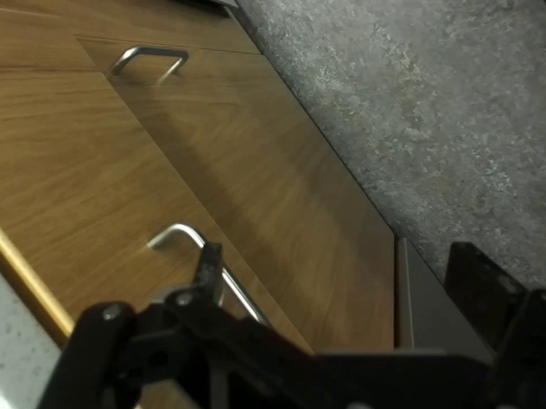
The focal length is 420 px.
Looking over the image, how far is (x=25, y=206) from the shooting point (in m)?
0.199

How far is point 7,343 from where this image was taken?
160 millimetres

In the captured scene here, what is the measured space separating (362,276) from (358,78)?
45.3cm

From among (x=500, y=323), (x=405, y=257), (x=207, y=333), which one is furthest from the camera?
(x=405, y=257)

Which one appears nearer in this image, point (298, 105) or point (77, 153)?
point (77, 153)

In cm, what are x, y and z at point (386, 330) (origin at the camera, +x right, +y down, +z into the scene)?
(14.1, 15.7, 52.9)

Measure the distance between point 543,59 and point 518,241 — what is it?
345mm

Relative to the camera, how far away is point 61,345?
182 mm

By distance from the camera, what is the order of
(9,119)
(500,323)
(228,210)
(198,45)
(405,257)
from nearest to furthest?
(500,323)
(9,119)
(228,210)
(198,45)
(405,257)

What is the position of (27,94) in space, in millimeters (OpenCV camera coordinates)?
(-148, -67, 245)

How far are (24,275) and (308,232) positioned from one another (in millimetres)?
367

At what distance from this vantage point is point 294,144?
66.5cm

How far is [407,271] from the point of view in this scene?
69.0 centimetres

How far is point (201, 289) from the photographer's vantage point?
0.400 feet

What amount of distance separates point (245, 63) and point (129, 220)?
1.735 ft

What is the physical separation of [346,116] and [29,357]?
798 mm

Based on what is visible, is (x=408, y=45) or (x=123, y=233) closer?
(x=123, y=233)

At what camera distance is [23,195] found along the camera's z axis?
20.2 cm

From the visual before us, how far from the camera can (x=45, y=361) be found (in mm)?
168

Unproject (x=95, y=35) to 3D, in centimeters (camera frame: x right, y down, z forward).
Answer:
(-16.4, -15.7, 37.9)

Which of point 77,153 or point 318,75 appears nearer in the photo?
point 77,153

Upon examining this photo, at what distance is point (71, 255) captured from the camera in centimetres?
20.7

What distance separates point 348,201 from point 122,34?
455mm
